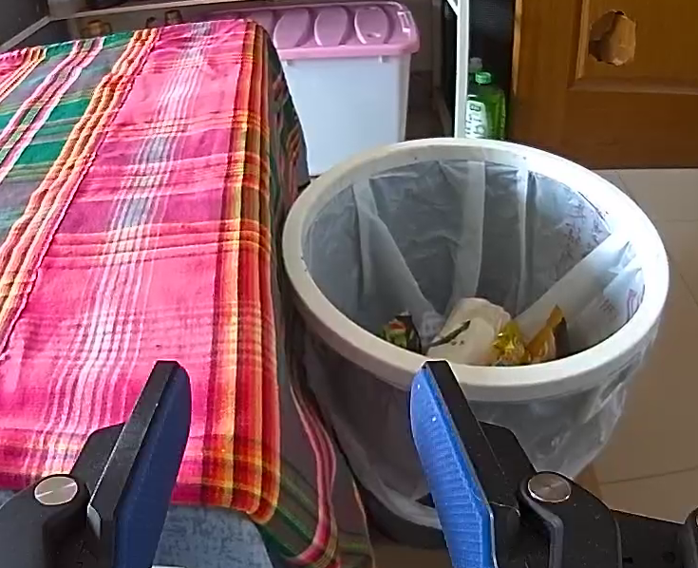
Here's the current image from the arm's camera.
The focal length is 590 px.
Can you tell how far point (301, 3) is from the camera?
[A] 0.617 m [B] 1.295 m
[B] 1.295 m
nearer the camera? point (642, 550) or point (344, 44)
[A] point (344, 44) [B] point (642, 550)
[B] point (642, 550)
Is point (335, 25) out past 3 m from the camera?
[A] No [B] Yes
[A] No
Give me the range from the camera to point (366, 487).
[A] 0.191 m [B] 0.366 m
[B] 0.366 m
Which is nearer in depth, point (6, 152) or point (650, 192)?
[A] point (650, 192) [B] point (6, 152)
[B] point (6, 152)
Tell me the distance between point (344, 44) and point (642, 550).
[A] 3.367 m [B] 1.130 m [C] 5.810 m [D] 1.951 m
[B] 1.130 m
Not the pixel distance, the real one: how far is point (6, 152) from point (650, 192)?
[A] 2.360 m [B] 1.279 m
[B] 1.279 m
Distance of point (366, 487) relative to point (335, 25)?
[A] 0.604 m [B] 1.063 m [C] 0.344 m
[B] 1.063 m
